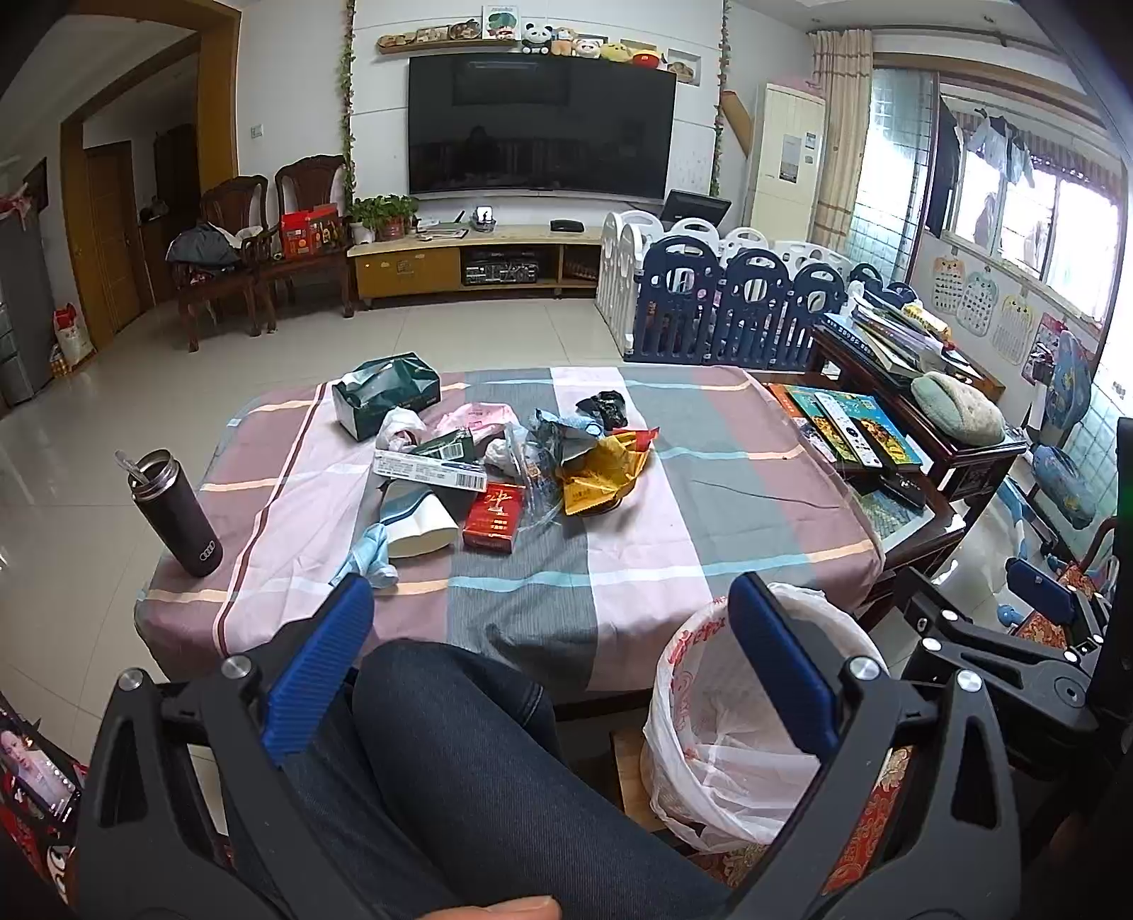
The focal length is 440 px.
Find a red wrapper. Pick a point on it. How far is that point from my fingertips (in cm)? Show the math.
Where the fingertips would meet: pixel (547, 568), depth ~ 13.1 cm
Red wrapper: pixel (493, 519), depth ~ 48.9 cm
Ahead = object depth - fingertip depth = 48.9 - 13.1 = 35.8 cm
Right of the fingertips ~ -6.2 cm
Down from the fingertips ~ 3.8 cm
Distance = sqrt(ahead**2 + right**2 + down**2) = sqrt(35.8**2 + (-6.2)**2 + 3.8**2) = 36.5 cm
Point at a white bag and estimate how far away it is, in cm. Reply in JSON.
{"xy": [721, 765], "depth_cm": 43.2}
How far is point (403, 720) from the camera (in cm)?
25.9
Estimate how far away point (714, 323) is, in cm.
181.4
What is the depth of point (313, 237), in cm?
201.4
